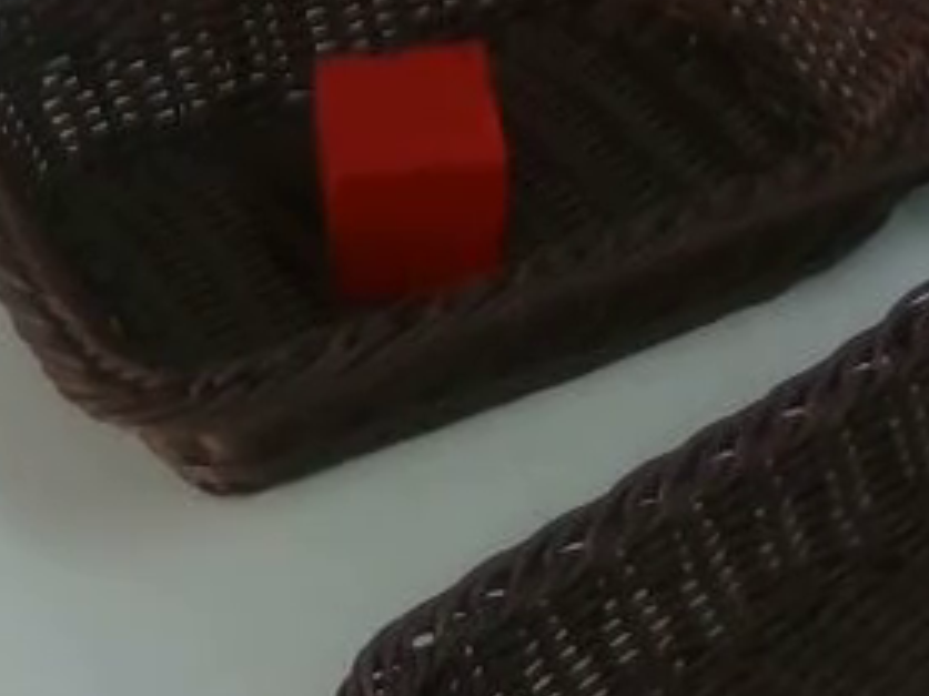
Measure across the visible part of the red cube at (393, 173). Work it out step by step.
Physical span ≈ 5.1 cm
Endpoints: (321, 182), (506, 161)
Span in pixels = √((506 − 321)² + (182 − 161)²) = 186 px
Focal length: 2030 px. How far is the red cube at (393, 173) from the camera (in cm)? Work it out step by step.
Distance = focal length × physical span ÷ span in pixels = 2030 × 5.1 ÷ 186 = 55.7 cm
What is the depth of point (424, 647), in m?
0.463
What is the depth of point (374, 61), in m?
0.584
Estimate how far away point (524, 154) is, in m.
0.635
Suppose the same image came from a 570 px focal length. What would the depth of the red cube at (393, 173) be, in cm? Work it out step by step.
Distance = focal length × physical span ÷ span in pixels = 570 × 5.1 ÷ 186 = 15.6 cm
